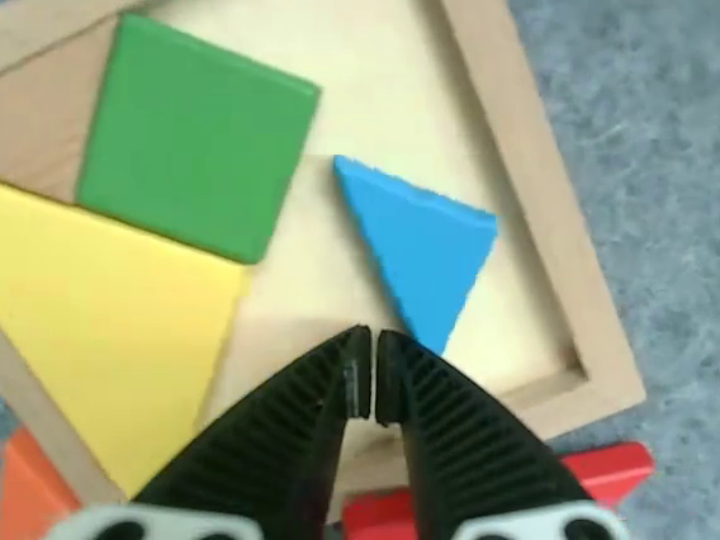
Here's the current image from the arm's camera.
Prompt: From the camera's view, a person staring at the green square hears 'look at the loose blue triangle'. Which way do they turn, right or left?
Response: right

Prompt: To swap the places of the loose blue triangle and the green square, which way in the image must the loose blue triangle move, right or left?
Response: left

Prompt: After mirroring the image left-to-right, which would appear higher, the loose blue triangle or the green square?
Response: the green square

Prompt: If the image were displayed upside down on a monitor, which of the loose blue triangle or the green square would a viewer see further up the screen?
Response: the loose blue triangle

